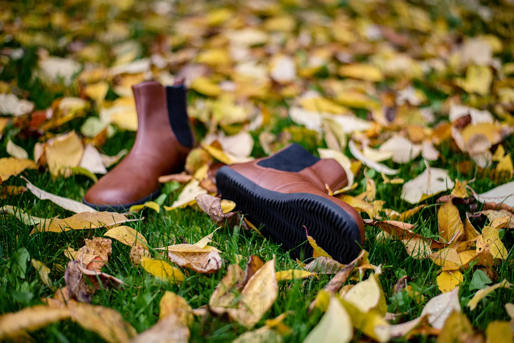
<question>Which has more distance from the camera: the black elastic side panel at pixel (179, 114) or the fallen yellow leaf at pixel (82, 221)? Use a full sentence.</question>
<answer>Between the fallen yellow leaf at pixel (82, 221) and the black elastic side panel at pixel (179, 114), the one lying at greater depth is the black elastic side panel.</answer>
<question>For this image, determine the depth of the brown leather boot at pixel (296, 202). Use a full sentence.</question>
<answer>The brown leather boot at pixel (296, 202) sits 58.2 centimeters from the camera.</answer>
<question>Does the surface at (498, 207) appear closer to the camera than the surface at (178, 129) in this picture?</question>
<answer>Yes</answer>
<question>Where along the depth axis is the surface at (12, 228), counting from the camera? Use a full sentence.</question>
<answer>Measured from the camera, the surface at (12, 228) is 61.5 centimeters away.</answer>
